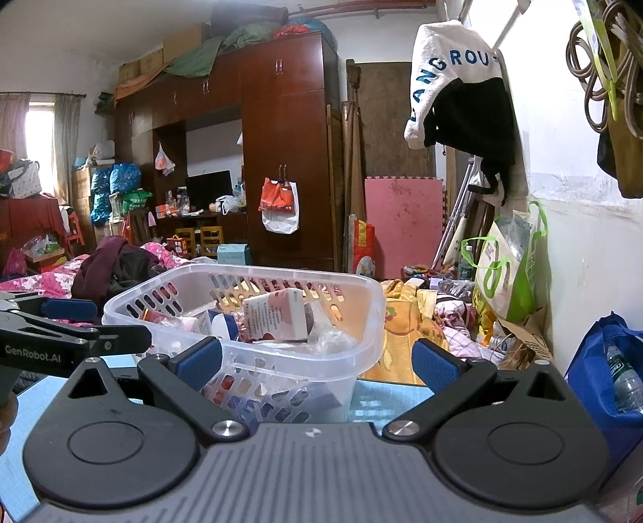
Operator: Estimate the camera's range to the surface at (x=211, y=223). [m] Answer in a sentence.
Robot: It's about 2.80 m away.
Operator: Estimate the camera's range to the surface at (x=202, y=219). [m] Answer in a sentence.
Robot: It's about 2.85 m away.
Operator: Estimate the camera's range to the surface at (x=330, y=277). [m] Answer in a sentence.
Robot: It's about 0.37 m away.
